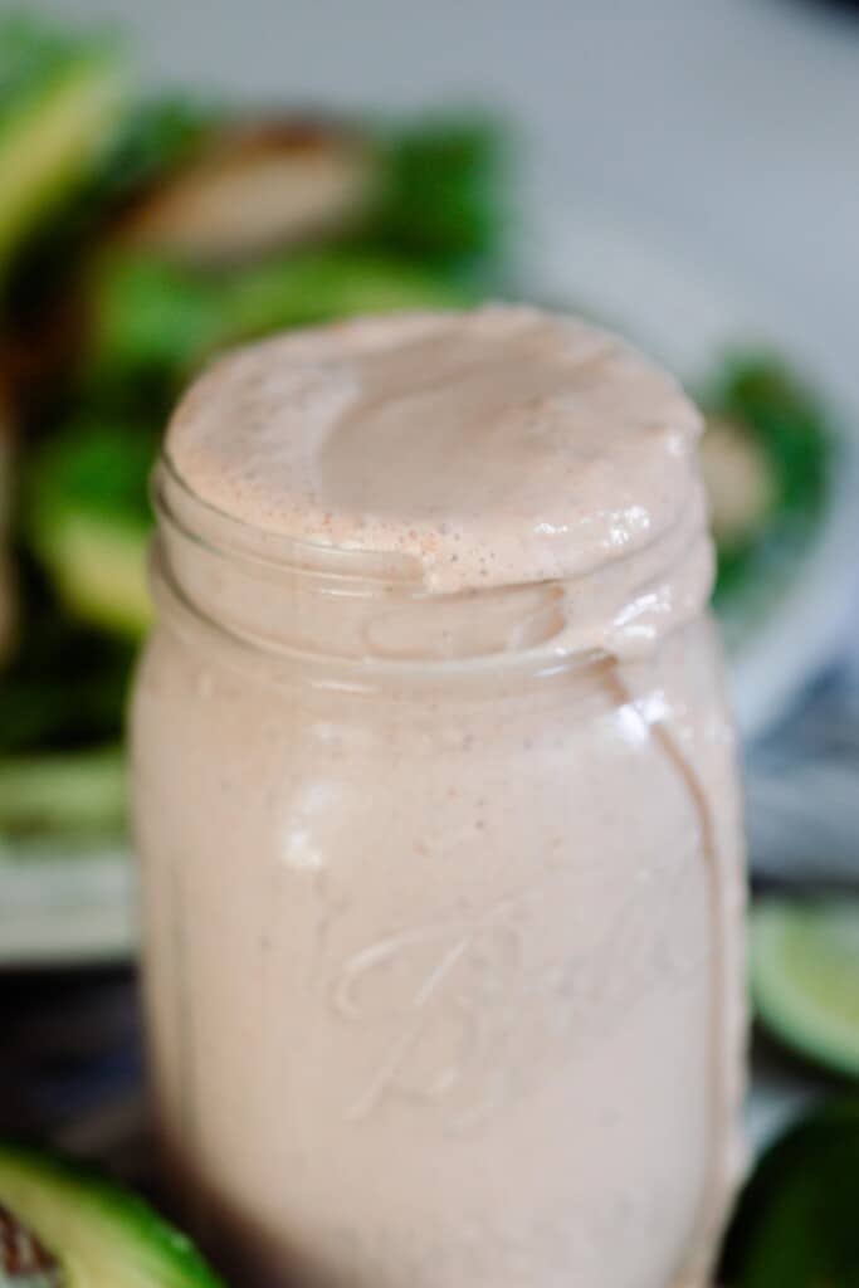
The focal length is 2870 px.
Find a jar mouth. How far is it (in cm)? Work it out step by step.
Location: (399, 593)
Endpoints: (156, 574), (697, 611)
Apparent span = √((697 - 156)² + (611 - 574)²) = 542 px
Real span ≈ 6.6 cm
Depth = focal length × real span / apparent span = 2870 × 6.6 / 542 = 34.9 cm
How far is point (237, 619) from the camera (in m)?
0.356
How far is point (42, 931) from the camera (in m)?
0.447
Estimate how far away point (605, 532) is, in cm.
34.6
